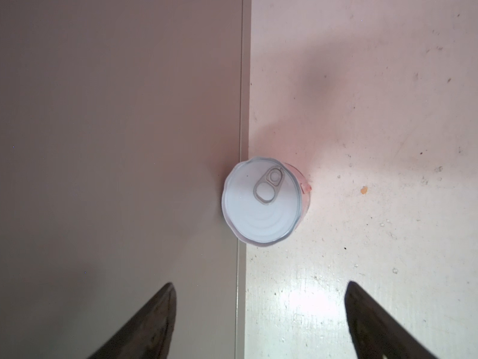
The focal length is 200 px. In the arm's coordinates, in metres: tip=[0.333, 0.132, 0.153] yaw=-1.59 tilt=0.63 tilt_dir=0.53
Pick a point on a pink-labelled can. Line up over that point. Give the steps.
Pink-labelled can: at (263, 200)
Going straight down, the gripper lands at: (298, 233)
Error right in the picture ≈ -0.022 m
Error up in the picture ≈ 0.037 m
Picture right, in the arm's axes = (cos(yaw), sin(yaw)) = (cos(-1.59), sin(-1.59)) = (-0.019, -1.000)
Picture up, in the arm's axes = (-sin(yaw), cos(yaw)) = (1.000, -0.019)
Move = error right · picture right + error up · picture up = -0.022 · (-0.019, -1.000) + 0.037 · (1.000, -0.019) = (0.037, 0.021) m
New position = tip + move = (0.333, 0.132) + (0.037, 0.021) = (0.370, 0.153) m
Distance to move = √(0.037² + 0.021²) = 0.043 m
Already lined up (within 0.02 m)? 0.043 ≥ 0.02, so no
